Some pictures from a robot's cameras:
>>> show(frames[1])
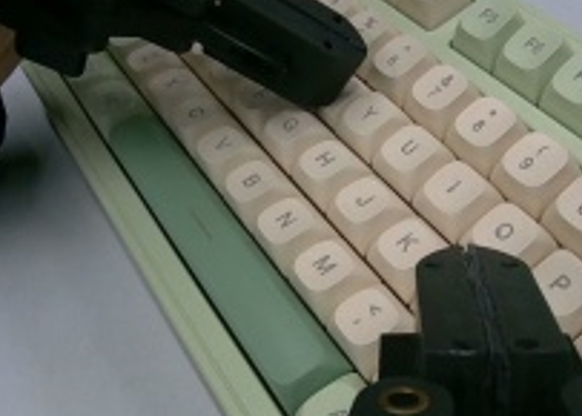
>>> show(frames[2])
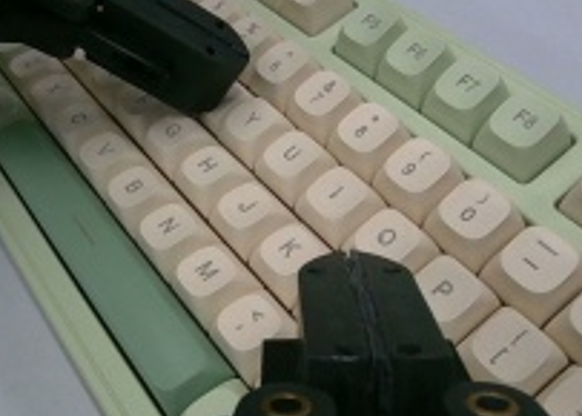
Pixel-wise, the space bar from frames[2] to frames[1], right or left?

right

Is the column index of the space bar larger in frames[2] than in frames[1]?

no

